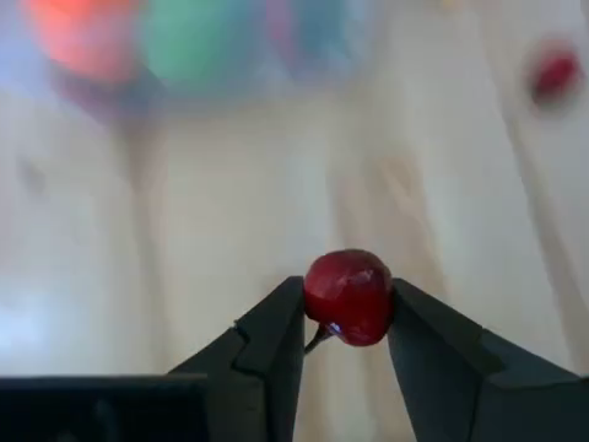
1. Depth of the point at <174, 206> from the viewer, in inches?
about 8.2 inches
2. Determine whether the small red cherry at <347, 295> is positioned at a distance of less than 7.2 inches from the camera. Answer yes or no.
yes
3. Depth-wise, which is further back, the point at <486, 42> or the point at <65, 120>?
the point at <65, 120>
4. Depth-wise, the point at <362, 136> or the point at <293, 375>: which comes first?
the point at <293, 375>
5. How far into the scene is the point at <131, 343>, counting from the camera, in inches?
about 8.0 inches
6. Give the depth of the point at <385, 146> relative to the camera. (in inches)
about 7.5 inches
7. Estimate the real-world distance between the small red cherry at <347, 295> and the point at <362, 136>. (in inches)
about 4.6 inches
